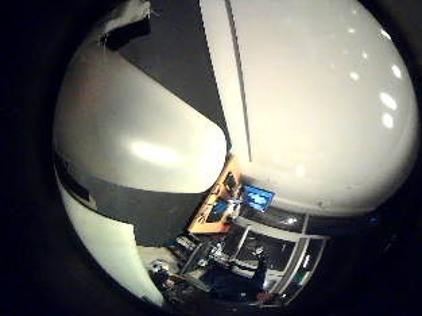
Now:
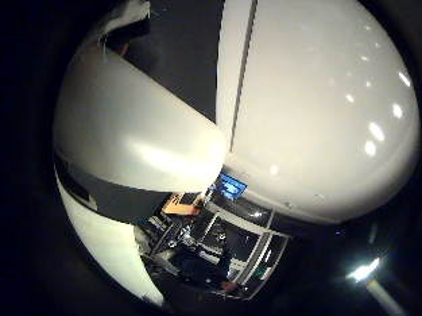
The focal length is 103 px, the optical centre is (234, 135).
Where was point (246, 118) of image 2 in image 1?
[256, 122]
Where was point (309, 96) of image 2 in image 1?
[313, 81]
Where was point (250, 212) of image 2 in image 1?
[283, 221]
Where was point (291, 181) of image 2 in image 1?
[320, 178]
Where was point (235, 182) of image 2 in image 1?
[261, 192]
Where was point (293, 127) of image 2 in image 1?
[307, 119]
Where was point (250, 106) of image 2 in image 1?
[257, 109]
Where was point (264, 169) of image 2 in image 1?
[289, 172]
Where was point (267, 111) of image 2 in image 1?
[276, 109]
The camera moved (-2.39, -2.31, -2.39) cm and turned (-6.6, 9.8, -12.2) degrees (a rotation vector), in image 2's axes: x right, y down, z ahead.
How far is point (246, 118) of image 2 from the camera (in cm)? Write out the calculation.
In image 1: (256, 122)
Lens distortion: small
Without the rotation = (256, 122) rotated by (6.6, -9.8, 12.2) degrees = (242, 113)
Disparity in y = 113 − 118 = -5 px, too small to triangulate
Estimated depth ≈ 69.4 cm
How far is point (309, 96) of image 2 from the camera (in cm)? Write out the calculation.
In image 1: (313, 81)
Lens distortion: too large to triangulate
Estimated depth ≈ 42.4 cm
